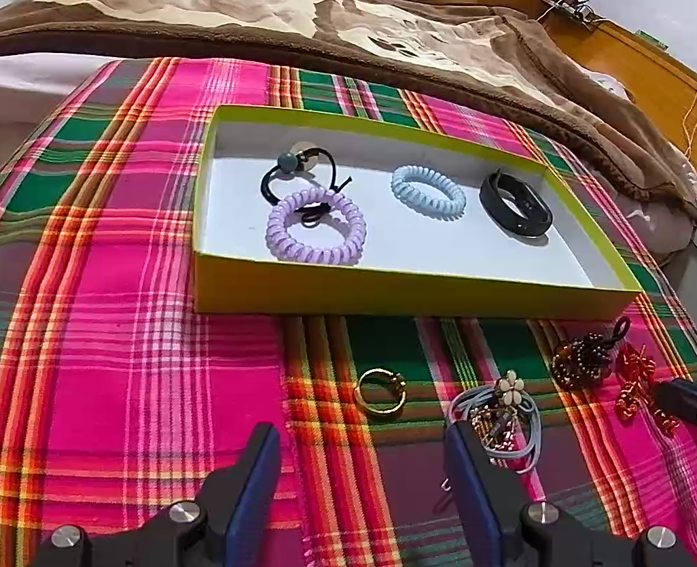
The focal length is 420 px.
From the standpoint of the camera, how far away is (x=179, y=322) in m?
0.169

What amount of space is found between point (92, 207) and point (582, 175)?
0.502m

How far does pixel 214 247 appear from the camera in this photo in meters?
0.203

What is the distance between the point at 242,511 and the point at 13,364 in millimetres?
131

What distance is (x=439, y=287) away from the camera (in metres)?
0.190

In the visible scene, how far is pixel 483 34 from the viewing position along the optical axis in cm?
144.9

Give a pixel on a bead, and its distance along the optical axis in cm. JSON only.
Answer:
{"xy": [286, 161], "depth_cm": 25.8}

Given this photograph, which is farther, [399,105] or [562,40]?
[562,40]

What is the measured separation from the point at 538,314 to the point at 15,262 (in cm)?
29.1

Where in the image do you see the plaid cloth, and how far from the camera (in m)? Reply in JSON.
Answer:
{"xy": [96, 332], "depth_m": 0.154}

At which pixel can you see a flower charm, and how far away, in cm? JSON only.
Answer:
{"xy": [504, 415], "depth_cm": 17.1}

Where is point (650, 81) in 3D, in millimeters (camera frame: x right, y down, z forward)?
(1171, -837, 1192)

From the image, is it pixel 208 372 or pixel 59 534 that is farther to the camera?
pixel 208 372

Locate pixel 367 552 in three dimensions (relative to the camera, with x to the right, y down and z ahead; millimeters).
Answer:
(6, 94, 125)

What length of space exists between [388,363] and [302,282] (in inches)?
2.12

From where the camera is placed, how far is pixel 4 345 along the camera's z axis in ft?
0.439

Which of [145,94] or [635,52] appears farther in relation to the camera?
[635,52]

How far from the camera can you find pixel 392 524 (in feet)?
0.442

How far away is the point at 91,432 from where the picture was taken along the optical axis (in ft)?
0.414

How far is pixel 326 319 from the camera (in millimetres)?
194
